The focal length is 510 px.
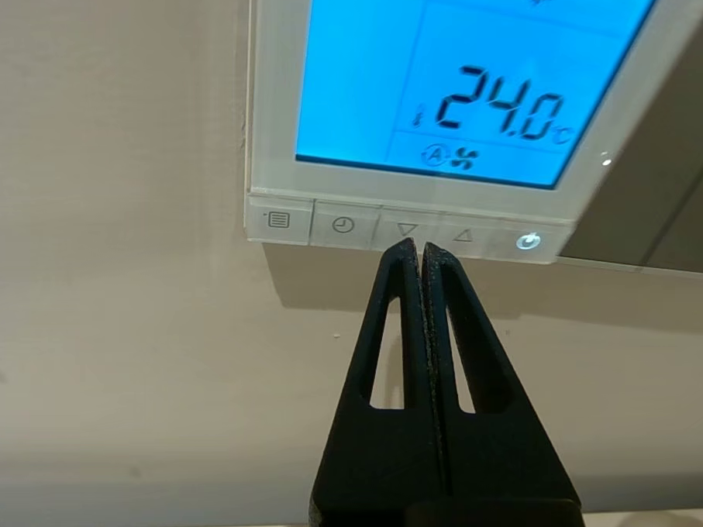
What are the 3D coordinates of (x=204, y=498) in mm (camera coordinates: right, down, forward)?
(-80, 128, 274)

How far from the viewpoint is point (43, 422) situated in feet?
0.712

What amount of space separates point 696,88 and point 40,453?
28.4cm

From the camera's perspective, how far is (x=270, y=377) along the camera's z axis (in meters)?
0.204

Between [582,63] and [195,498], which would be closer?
[582,63]

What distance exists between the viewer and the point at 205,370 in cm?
19.9

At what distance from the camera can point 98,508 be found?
275 millimetres

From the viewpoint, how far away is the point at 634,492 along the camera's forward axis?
0.310 m

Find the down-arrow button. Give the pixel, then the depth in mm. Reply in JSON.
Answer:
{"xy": [403, 227], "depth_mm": 132}

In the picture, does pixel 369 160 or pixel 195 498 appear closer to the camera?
pixel 369 160

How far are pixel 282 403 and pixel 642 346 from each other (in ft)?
0.510

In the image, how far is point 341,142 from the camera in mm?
115

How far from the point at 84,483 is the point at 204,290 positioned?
16.0 centimetres

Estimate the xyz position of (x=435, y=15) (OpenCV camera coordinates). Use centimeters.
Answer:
(1.6, -4.8, 9.7)

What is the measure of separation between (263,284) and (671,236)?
127 mm

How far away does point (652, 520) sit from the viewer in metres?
0.276

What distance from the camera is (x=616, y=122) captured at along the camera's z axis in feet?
0.376

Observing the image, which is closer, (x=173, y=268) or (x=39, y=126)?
(x=39, y=126)

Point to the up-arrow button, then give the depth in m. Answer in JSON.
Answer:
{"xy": [463, 235], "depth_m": 0.135}
